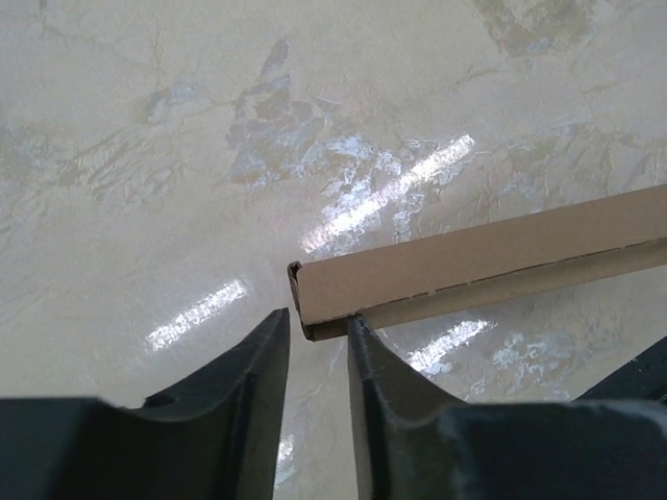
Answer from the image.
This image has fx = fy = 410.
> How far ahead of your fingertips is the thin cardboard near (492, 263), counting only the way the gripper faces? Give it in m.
0.016 m
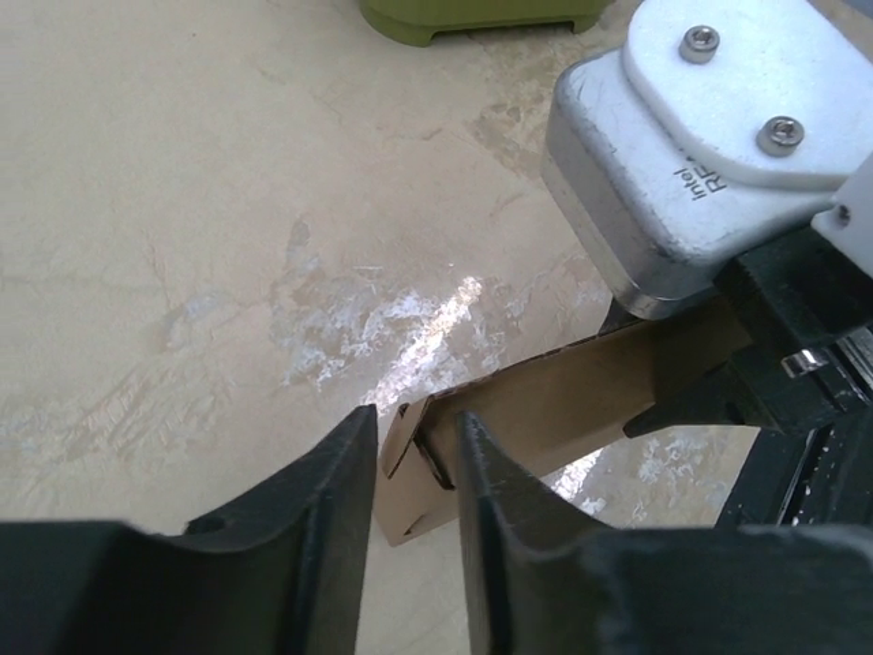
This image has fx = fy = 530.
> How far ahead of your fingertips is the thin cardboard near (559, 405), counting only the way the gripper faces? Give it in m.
0.024 m
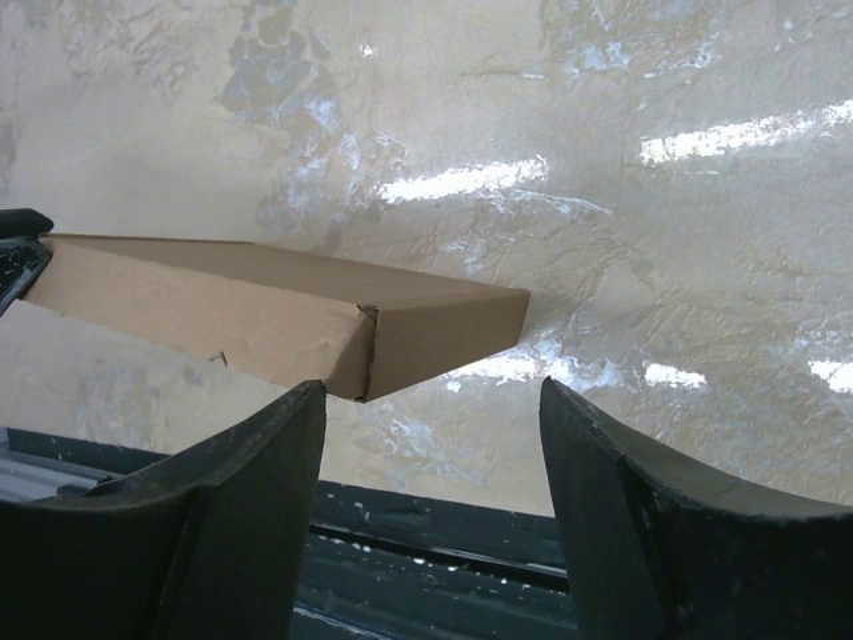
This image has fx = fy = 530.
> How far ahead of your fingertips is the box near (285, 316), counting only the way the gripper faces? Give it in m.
0.027 m
